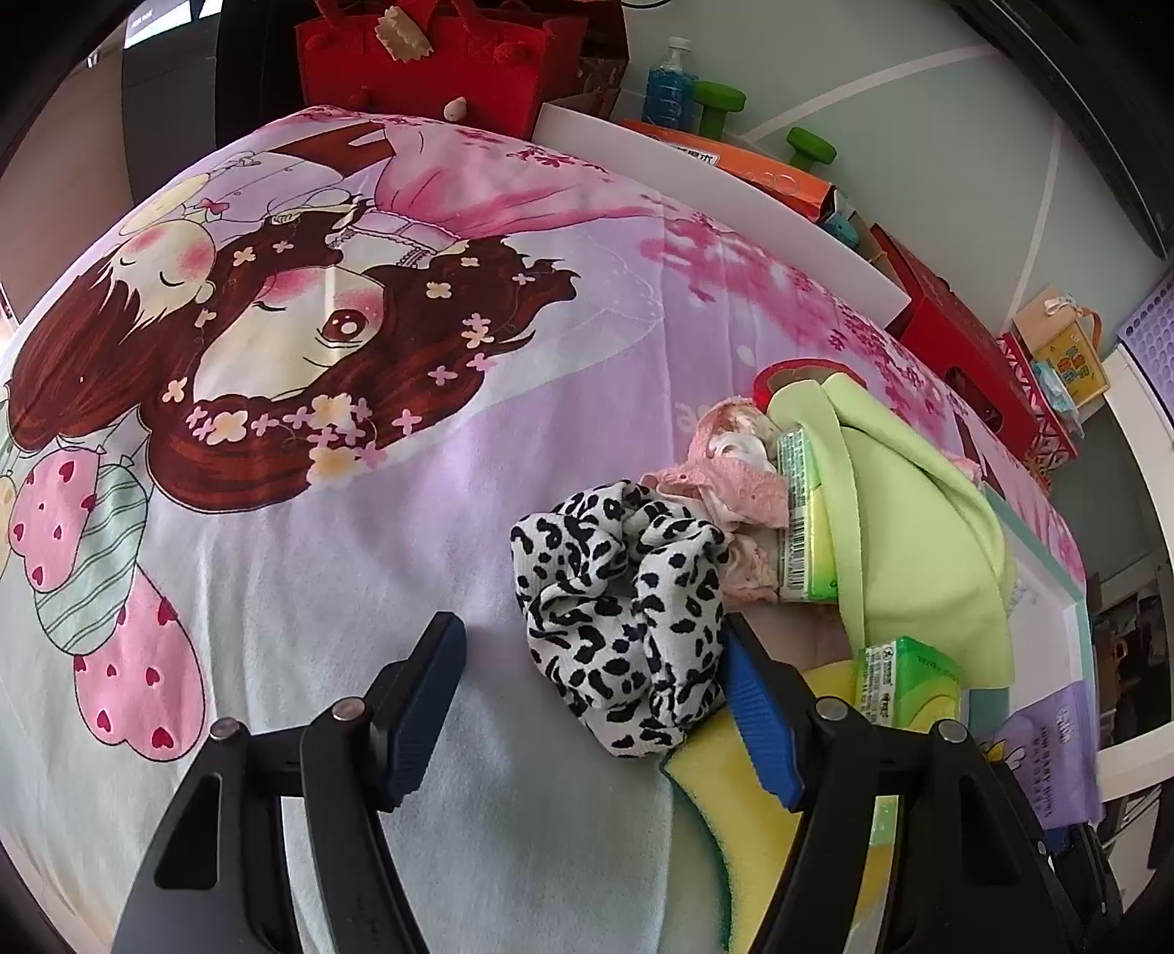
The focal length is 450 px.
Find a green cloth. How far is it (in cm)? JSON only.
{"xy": [919, 544], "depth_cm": 12.4}
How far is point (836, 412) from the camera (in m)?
0.151
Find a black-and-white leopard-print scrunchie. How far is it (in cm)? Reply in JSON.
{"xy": [617, 574], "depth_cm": 10.6}
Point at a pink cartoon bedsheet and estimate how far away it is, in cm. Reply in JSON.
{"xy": [283, 415], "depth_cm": 12.9}
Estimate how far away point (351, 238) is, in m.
0.174
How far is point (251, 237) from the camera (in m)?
0.150
